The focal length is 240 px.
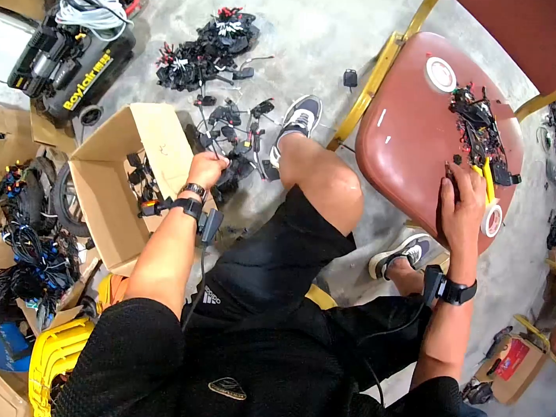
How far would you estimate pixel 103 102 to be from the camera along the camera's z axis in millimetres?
809

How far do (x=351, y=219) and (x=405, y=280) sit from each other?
387 mm

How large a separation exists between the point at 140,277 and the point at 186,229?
0.394 ft

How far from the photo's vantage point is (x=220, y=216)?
0.462 metres

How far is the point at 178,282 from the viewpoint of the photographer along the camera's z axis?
325 millimetres

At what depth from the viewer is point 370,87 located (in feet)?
1.295

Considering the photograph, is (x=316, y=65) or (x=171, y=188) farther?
(x=316, y=65)

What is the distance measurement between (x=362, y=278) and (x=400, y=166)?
1.954 ft

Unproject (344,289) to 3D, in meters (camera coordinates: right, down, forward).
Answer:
(0.251, 0.299, 0.845)

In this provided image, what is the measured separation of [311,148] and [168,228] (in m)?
0.289

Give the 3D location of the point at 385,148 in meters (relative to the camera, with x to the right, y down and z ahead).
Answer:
(0.174, -0.094, 0.352)

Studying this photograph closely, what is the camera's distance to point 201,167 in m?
0.468

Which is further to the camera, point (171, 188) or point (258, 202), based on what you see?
point (258, 202)

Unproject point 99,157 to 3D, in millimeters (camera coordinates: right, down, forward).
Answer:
(-601, -172, 640)

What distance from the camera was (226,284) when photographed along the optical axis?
14.92 inches

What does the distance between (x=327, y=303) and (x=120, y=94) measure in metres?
1.119

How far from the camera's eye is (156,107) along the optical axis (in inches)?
22.90

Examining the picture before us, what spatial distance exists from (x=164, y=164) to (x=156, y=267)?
0.343 metres

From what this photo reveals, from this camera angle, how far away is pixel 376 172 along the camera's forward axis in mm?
367

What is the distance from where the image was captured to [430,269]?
1.122ft
